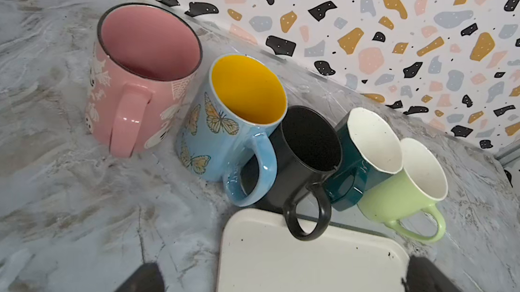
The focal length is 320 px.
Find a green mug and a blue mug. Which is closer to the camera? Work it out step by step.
Green mug: pixel (409, 193), depth: about 38.7 cm
Blue mug: pixel (236, 121), depth: about 28.1 cm
Depths: 28.1 < 38.7
Closer to the camera: blue mug
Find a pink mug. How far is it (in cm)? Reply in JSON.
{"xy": [146, 60], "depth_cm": 32.4}
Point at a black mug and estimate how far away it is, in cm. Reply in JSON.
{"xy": [302, 138], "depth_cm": 38.3}
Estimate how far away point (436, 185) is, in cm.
41.8
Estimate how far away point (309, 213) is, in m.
0.41
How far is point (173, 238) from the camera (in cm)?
30.6
